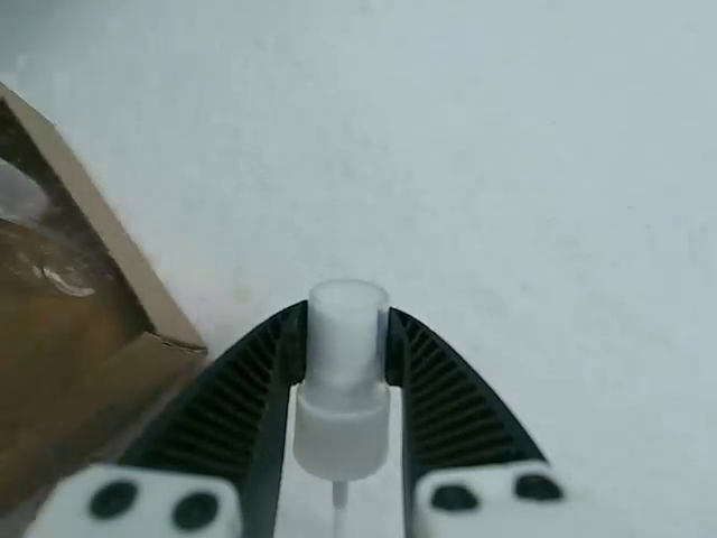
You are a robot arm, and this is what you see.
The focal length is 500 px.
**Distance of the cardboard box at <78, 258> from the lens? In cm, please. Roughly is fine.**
24 cm

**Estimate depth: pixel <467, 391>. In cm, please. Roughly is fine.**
10 cm

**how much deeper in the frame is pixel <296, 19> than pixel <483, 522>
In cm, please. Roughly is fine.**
20 cm

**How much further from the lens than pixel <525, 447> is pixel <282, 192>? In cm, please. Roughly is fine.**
16 cm

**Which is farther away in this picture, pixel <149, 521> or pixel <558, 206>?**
Pixel <558, 206>

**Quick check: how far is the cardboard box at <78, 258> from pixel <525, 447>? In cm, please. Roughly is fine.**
22 cm

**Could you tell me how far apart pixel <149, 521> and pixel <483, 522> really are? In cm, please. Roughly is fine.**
5 cm

